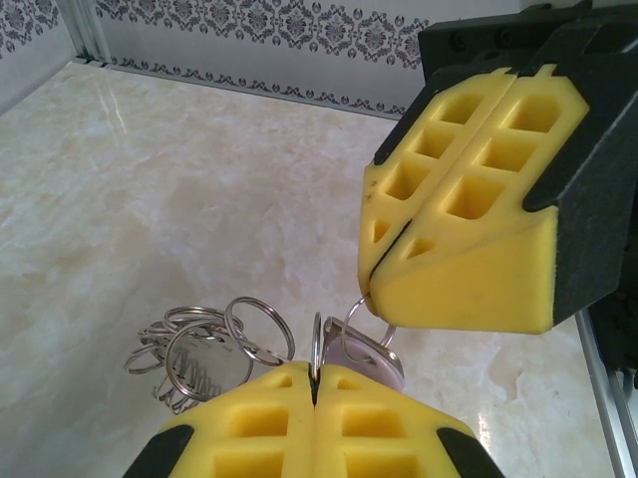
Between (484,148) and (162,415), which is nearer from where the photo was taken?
(484,148)

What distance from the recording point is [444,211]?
0.09 meters

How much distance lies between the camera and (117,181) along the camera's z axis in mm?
444

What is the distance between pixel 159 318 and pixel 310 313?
133 mm

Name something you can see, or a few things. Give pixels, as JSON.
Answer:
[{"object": "thin silvery ring", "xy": [318, 349]}, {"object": "keyring", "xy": [199, 351]}]

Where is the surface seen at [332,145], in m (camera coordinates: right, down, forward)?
(0.026, -0.127, 0.515)

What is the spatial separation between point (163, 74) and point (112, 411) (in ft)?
1.89

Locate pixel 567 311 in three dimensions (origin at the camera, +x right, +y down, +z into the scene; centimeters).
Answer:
(6.0, 1.6, 9.1)

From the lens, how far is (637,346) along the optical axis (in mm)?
343

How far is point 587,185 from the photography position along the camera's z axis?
0.07m

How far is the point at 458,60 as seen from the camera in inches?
4.96

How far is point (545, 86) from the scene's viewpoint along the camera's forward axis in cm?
8.5

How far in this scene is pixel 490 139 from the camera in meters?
0.09

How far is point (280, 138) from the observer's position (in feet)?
1.70

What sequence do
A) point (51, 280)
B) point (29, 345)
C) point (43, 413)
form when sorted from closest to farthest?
point (43, 413) → point (29, 345) → point (51, 280)

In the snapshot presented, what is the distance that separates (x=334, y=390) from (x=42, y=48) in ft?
2.42

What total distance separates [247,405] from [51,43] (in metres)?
0.75

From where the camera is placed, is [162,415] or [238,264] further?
[238,264]
